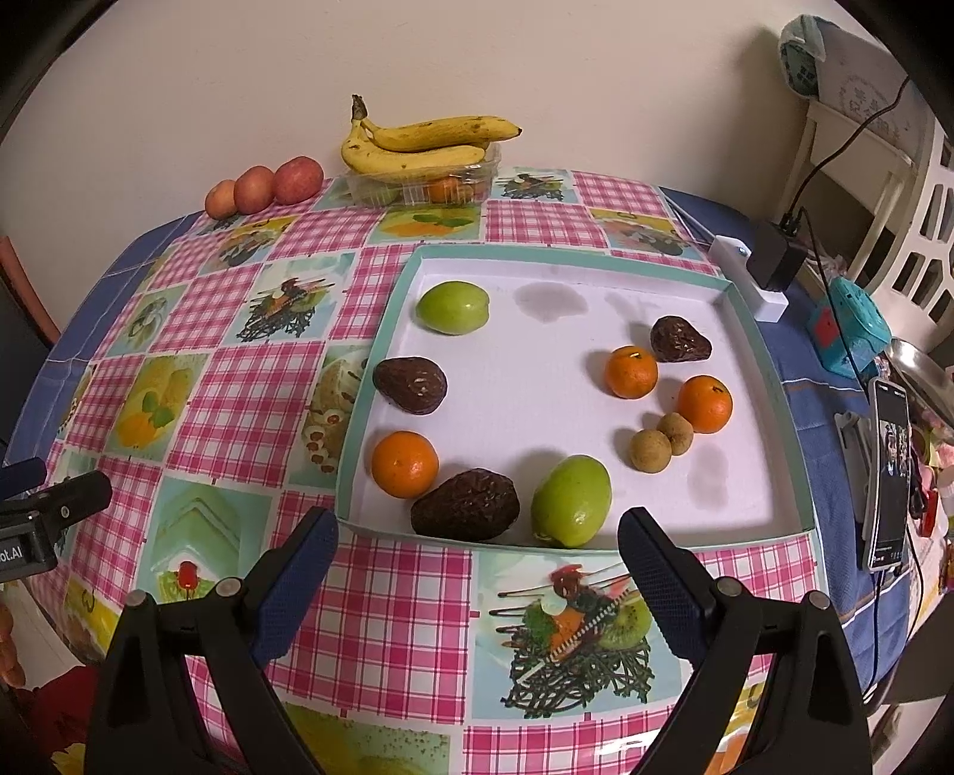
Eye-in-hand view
[request] Tell me the distance from the camera to the similar fruit at <405, 464>.
[reply] Approx. 18 centimeters
[request] width of the similar fruit at <405, 464>?
[reply] Approx. 4 centimeters
